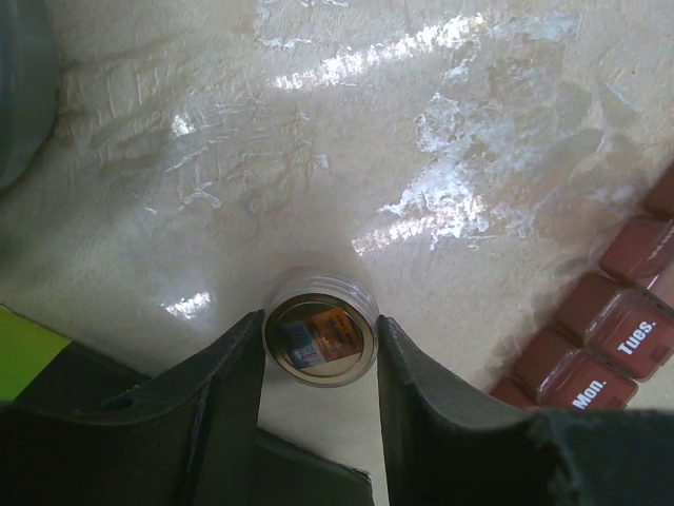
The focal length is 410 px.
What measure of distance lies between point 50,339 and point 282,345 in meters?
0.080

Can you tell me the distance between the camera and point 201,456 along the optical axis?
0.070m

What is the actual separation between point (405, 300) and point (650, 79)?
0.403 ft

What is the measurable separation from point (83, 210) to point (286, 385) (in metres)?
0.098

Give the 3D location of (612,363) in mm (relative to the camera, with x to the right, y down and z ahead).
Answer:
(105, 42, 159)

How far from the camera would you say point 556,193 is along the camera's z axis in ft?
0.523

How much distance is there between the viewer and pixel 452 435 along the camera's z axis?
4.6 cm

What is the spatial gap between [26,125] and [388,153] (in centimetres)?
10.6

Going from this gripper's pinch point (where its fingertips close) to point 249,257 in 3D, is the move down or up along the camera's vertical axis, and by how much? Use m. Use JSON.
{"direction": "up", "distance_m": 0.024}

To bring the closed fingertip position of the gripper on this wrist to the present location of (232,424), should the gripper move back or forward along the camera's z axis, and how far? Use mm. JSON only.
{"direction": "back", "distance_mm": 58}

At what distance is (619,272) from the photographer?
6.18 inches

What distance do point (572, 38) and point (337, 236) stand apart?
0.355 feet

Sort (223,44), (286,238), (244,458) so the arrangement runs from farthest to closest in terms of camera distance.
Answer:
(286,238), (223,44), (244,458)

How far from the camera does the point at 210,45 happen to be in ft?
0.416

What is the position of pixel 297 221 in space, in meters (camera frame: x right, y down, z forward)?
(-0.017, -0.012, 0.147)

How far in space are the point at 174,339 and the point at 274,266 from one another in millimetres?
47

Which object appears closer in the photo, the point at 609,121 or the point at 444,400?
the point at 444,400

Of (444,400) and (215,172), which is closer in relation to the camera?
(444,400)

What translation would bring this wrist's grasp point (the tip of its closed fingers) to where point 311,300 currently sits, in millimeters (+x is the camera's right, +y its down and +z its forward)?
(-2, -10, -18)

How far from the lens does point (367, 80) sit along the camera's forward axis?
0.137m

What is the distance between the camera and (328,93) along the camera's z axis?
13.6 cm

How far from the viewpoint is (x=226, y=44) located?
0.418ft

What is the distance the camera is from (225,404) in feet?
0.279

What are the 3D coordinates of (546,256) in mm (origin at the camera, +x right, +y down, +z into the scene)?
(83, 0, 167)

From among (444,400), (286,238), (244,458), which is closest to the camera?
(444,400)

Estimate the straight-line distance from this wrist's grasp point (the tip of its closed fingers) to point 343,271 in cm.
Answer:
2.2
